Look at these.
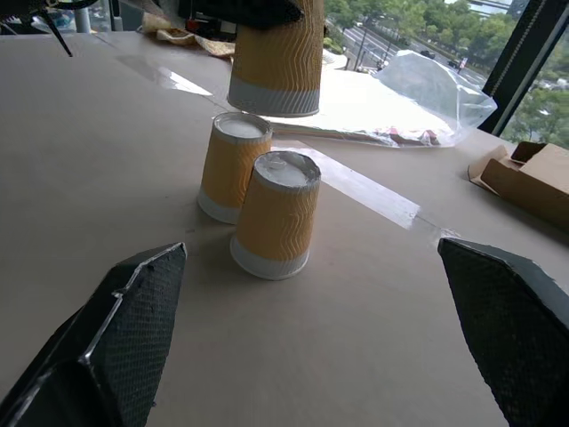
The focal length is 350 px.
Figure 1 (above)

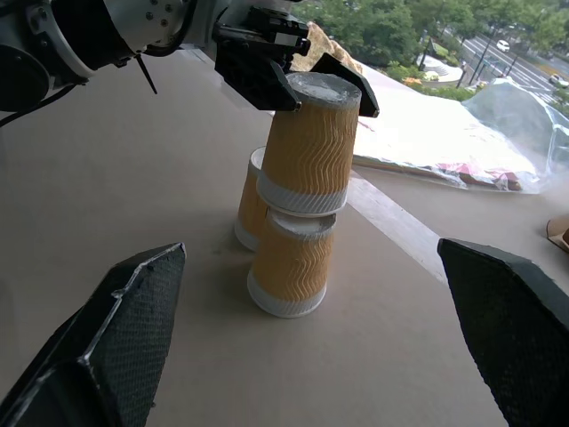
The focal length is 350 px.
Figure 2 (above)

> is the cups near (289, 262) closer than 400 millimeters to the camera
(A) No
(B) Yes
(B) Yes
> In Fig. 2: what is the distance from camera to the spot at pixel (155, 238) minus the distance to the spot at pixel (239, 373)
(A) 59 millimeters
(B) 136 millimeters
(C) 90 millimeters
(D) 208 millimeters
(C) 90 millimeters
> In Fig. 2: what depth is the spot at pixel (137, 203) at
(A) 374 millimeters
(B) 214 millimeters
(A) 374 millimeters
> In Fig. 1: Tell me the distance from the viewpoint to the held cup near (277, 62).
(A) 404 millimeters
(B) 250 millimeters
(B) 250 millimeters
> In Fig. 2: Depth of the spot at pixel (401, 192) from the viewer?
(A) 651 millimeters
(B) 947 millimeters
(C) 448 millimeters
(C) 448 millimeters
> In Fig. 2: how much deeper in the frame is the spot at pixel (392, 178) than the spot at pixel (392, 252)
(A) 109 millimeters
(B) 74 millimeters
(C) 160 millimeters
(A) 109 millimeters
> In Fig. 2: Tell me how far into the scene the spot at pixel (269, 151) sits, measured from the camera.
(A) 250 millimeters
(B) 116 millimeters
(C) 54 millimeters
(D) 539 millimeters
(A) 250 millimeters
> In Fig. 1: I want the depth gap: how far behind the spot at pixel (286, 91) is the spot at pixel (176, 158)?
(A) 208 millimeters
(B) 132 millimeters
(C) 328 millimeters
(B) 132 millimeters
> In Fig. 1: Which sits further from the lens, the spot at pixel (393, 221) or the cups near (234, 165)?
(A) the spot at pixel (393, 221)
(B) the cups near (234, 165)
(A) the spot at pixel (393, 221)
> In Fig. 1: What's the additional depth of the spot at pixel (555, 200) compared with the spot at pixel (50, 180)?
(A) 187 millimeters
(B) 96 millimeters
(B) 96 millimeters
